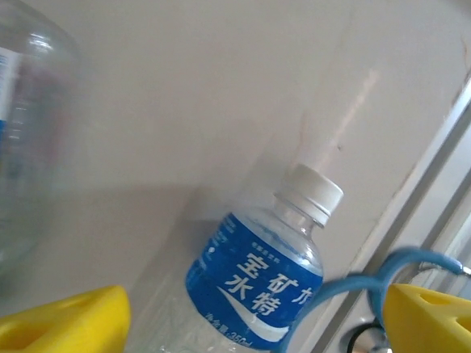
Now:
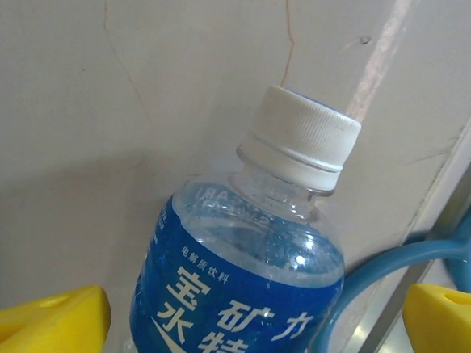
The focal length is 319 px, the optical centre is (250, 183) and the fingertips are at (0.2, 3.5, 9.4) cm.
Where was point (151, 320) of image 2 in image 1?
[216, 288]
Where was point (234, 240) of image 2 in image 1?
[281, 241]
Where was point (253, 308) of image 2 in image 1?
[289, 279]
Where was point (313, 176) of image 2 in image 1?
[318, 214]
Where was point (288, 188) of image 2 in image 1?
[303, 219]
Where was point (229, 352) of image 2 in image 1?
[270, 306]
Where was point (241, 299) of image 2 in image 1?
[284, 273]
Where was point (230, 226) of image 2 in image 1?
[278, 234]
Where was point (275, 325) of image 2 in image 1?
[295, 292]
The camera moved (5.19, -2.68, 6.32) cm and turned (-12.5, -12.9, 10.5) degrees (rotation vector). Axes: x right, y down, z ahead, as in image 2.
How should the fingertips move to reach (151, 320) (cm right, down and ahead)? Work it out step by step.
Match in image 1: (216, 288)
Lens distortion: small
Without the rotation = (216, 288) rotated by (12.5, 12.9, -10.5) degrees = (301, 213)
Parallax in x = 301 - 151 = 150 px
Pixels from centre = 301 - 250 = 51 px
Depth = (focal length * move right - pixels from centre * move ahead) / parallax = (319 * 5.19 - 51 * 6.32) / 150 = (1655.61 - 322.32) / 150 = 1333.29 / 150 = 8.9 cm
Right of the camera = (x - centre x) * depth / focal length = (151 - 250) * 8.9 / 319 = -2.8 cm
Down from the camera = (y - centre y) * depth / focal length = (320 - 183) * 8.9 / 319 = 3.8 cm
Offset = (right, down, depth) - fingertips = (-2.8, 3.8, 8.9) - (0.2, 3.5, 9.4) = (-3.0, 0.3, -0.5) cm
Is that point where the fingertips would close? maybe
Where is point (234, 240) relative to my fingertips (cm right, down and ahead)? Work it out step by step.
Match in image 1: (281, 241)
Lens distortion: small
Without the rotation = (281, 241) rotated by (12.5, 12.9, -10.5) degrees = (359, 158)
Parallax in x = 359 - 234 = 125 px
Pixels from centre = 359 - 250 = 109 px
Depth = (focal length * move right - pixels from centre * move ahead) / parallax = (319 * 5.19 - 109 * 6.32) / 125 = (1655.61 - 688.88) / 125 = 966.73 / 125 = 7.7 cm
Right of the camera = (x - centre x) * depth / focal length = (234 - 250) * 7.7 / 319 = -0.4 cm
Down from the camera = (y - centre y) * depth / focal length = (240 - 183) * 7.7 / 319 = 1.4 cm
Offset = (right, down, depth) - fingertips = (-0.4, 1.4, 7.7) - (0.2, 3.5, 9.4) = (-0.6, -2.1, -1.7) cm
Is that point where the fingertips would close? no
